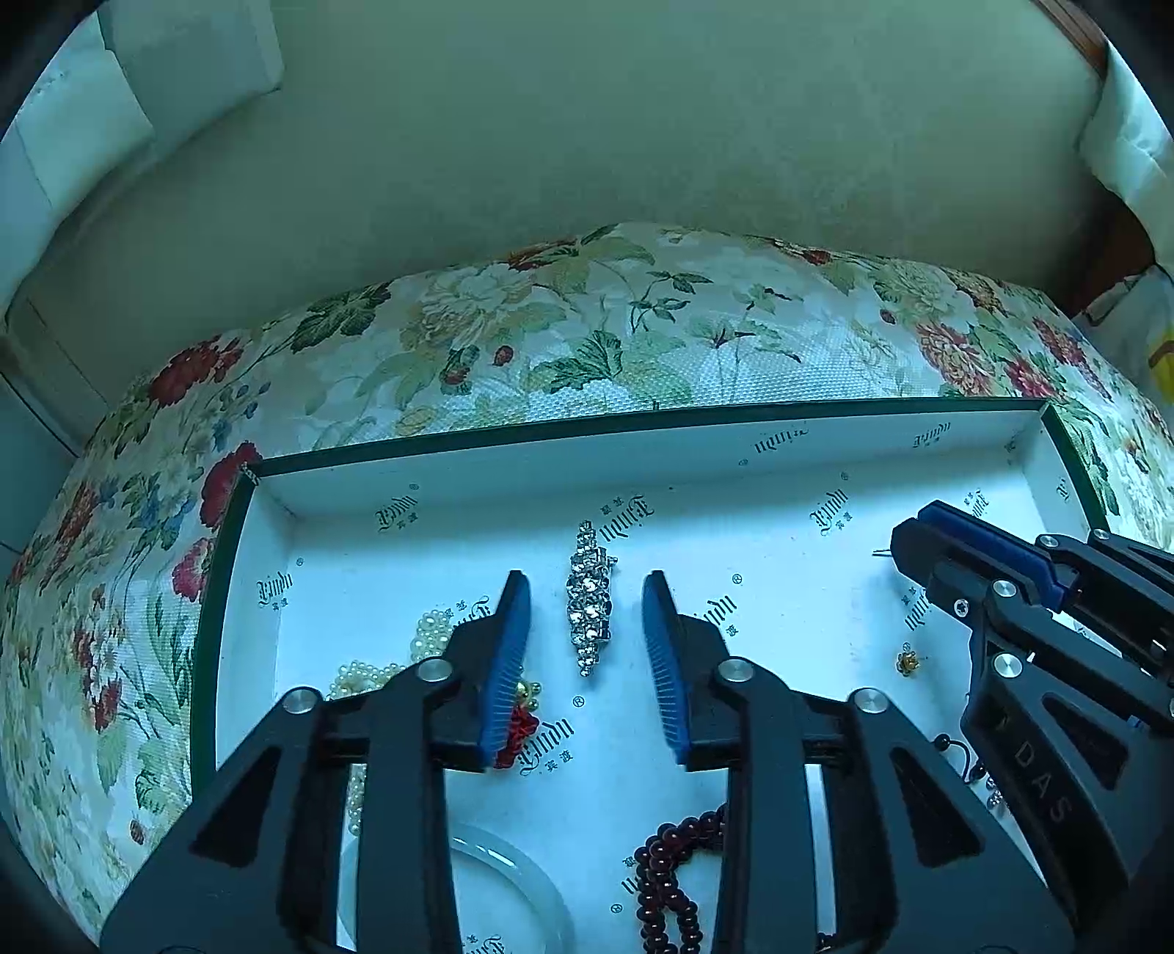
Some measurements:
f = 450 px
- If a laser pointer held at the tiny gold flower bead seen at <908, 661> put its dot on the rhinestone hair clip, in which direction across the image was it shining, right or left?
= left
- Putting the tiny gold flower bead seen at <908, 661> and the rhinestone hair clip in a lunchbox without changing their sideways order in the image, on which side does the tiny gold flower bead seen at <908, 661> end up: right or left?
= right
